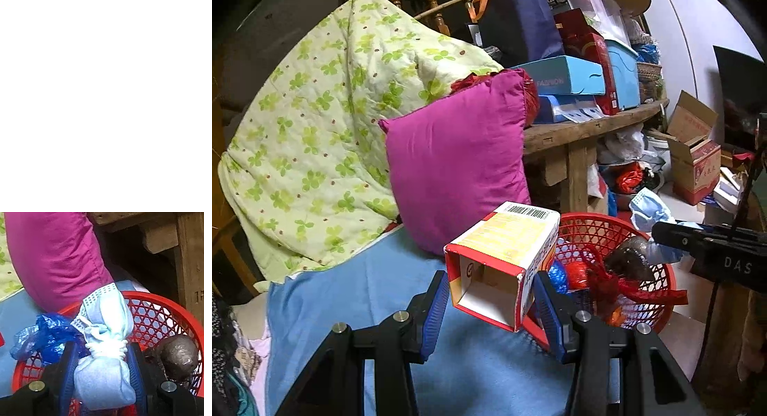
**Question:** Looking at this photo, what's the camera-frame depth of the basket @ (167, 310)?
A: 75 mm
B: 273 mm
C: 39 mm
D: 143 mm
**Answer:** B

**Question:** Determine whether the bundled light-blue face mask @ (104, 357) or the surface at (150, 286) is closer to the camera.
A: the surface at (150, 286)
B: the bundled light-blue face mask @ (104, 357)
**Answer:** B

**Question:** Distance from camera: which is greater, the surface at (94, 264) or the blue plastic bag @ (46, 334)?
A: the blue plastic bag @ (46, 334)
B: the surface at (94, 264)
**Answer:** B

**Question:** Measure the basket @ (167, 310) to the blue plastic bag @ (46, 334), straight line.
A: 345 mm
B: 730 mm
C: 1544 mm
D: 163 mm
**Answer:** D

